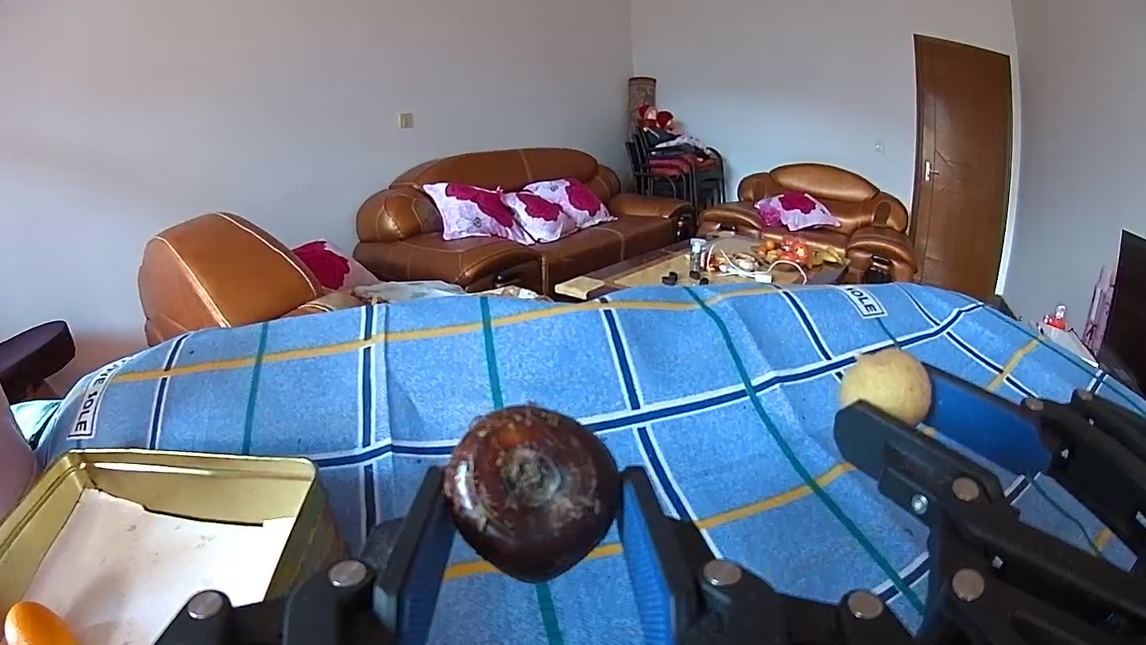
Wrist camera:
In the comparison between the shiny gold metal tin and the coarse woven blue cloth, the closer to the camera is the shiny gold metal tin.
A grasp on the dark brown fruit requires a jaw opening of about 3.9 cm.
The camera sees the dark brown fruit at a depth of 10.2 cm.
